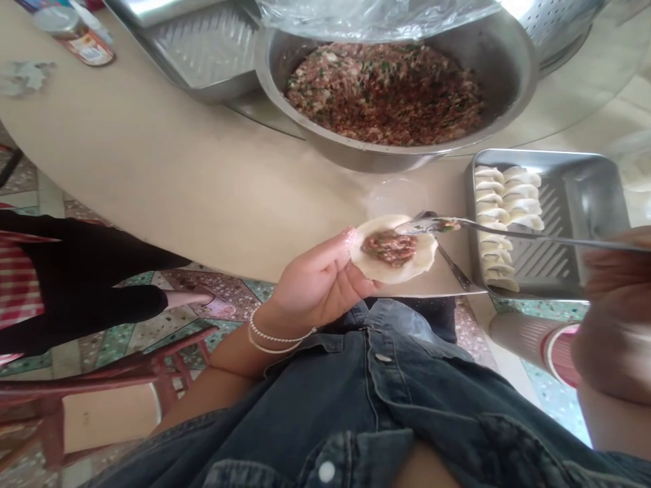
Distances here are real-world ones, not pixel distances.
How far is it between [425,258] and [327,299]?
0.292 ft

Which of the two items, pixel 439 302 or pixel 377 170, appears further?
pixel 439 302

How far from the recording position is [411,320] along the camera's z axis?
1.311ft

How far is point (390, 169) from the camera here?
0.271m

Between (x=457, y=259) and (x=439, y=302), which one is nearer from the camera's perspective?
(x=457, y=259)

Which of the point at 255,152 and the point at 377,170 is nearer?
the point at 377,170

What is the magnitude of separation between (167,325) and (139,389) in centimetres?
45.5

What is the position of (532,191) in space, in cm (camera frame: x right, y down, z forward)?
(28.9, -9.6, 27.6)

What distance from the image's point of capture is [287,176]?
312mm

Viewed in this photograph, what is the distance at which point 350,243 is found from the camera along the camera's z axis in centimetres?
15.4

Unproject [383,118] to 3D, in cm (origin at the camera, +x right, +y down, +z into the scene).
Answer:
(7.8, -22.2, 27.6)

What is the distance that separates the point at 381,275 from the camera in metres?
0.171

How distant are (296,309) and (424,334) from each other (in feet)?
1.124

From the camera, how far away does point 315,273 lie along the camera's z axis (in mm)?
149

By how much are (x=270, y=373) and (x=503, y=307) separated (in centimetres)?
124.3

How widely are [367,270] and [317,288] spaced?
47 millimetres

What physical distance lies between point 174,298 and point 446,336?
119.3 centimetres

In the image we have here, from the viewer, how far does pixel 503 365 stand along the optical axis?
970 mm

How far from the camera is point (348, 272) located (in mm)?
177

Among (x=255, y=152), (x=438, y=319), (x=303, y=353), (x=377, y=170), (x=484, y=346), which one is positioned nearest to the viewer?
(x=303, y=353)

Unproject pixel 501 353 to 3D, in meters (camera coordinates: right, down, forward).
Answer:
(0.849, 0.699, 0.975)

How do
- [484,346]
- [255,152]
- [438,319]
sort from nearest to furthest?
[255,152] < [438,319] < [484,346]

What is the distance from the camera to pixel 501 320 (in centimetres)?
99.7
